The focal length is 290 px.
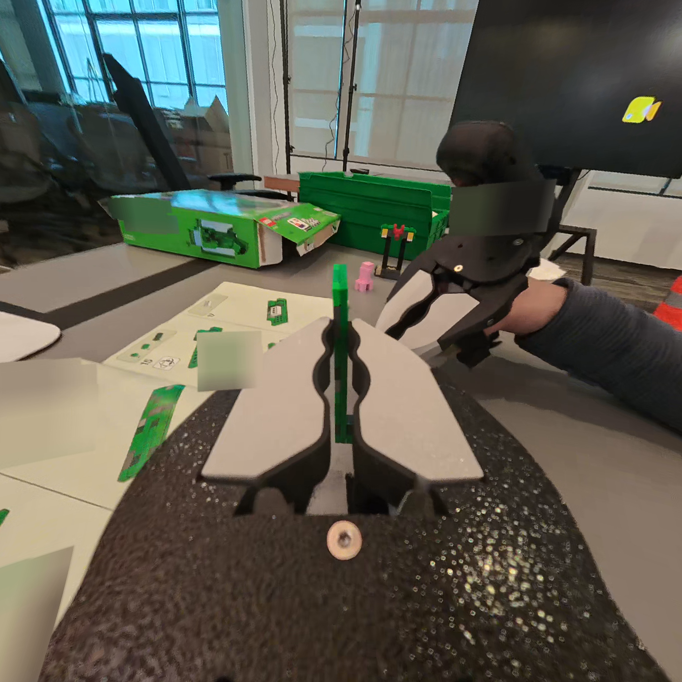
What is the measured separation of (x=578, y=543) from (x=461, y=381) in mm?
226

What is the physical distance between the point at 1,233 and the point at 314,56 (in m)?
3.670

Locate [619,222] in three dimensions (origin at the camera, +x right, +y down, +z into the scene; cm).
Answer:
(316.2, -134.0, 324.7)

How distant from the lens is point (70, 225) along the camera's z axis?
254.7cm

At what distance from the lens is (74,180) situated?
2.528 metres

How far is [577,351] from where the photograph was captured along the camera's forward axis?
0.250 metres

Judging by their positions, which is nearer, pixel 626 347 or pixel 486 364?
pixel 626 347

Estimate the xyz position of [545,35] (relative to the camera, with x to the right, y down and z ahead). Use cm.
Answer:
(137.0, -204.5, 191.7)

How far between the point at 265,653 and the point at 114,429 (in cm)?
18.8

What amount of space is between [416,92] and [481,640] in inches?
176.00

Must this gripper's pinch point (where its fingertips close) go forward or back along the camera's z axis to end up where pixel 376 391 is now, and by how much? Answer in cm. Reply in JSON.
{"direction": "back", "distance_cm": 5.8}

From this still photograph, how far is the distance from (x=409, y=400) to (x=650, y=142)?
3250 millimetres

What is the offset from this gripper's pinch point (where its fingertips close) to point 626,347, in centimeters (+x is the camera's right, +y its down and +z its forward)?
(23.2, 1.4, 8.9)

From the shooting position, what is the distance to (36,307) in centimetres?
30.8

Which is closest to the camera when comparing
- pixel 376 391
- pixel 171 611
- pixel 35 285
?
pixel 171 611

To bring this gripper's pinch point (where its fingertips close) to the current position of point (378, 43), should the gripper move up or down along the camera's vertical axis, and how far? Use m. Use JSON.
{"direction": "up", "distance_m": 3.332}

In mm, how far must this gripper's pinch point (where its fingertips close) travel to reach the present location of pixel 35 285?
430

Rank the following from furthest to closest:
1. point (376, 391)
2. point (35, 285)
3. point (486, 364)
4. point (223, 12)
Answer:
1. point (223, 12)
2. point (35, 285)
3. point (486, 364)
4. point (376, 391)

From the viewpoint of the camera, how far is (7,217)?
212.6cm

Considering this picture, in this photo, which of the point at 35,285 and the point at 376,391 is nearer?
the point at 376,391

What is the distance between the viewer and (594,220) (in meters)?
3.304

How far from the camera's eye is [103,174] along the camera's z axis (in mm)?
2796

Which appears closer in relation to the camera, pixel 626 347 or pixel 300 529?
pixel 300 529

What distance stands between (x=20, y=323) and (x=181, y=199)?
0.322 metres

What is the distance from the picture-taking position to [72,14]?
3.660 m

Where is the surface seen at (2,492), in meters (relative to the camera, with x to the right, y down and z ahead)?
(-0.177, 0.079, 0.149)

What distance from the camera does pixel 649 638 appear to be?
0.128 metres
